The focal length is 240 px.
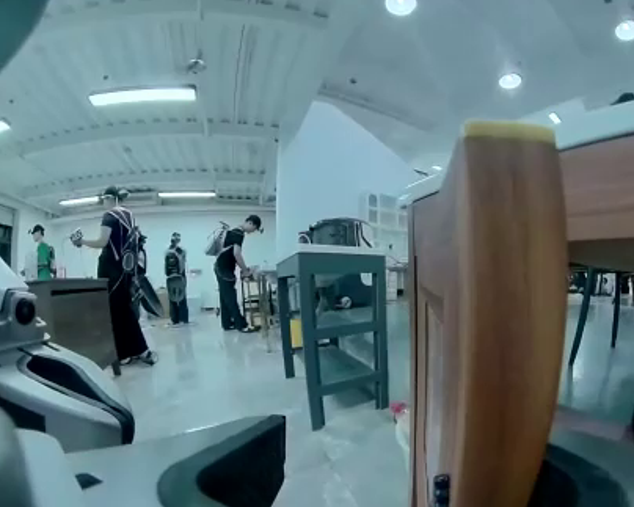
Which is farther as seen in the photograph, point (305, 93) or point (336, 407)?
point (305, 93)

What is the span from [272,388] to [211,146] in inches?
156.50

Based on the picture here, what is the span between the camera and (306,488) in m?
0.510

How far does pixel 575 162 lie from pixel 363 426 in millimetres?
1035

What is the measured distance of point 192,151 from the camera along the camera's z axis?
398.6 centimetres

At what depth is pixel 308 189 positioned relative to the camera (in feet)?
11.164

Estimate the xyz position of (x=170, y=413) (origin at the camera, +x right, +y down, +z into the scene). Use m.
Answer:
(-0.835, 0.790, 1.049)

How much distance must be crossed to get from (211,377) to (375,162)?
12.884ft

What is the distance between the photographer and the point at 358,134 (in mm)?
3968

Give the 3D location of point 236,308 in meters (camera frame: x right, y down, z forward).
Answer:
(-1.115, 0.713, 3.214)

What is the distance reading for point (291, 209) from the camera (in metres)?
3.258

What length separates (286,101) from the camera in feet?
9.364

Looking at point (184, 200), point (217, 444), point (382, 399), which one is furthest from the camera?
point (184, 200)

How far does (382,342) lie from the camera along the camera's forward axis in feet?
3.228

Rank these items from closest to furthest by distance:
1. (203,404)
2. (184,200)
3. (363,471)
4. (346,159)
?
(363,471) < (203,404) < (346,159) < (184,200)

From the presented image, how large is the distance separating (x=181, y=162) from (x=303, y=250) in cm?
449.7

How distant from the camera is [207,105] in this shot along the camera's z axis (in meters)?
2.935

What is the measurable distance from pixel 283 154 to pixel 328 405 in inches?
123.68

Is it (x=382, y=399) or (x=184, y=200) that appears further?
(x=184, y=200)

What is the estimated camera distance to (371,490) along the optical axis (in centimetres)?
46.2

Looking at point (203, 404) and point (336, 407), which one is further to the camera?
point (203, 404)

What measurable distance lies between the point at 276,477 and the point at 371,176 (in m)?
4.225

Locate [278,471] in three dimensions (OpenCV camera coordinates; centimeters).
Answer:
(-1.9, 7.7, 6.6)
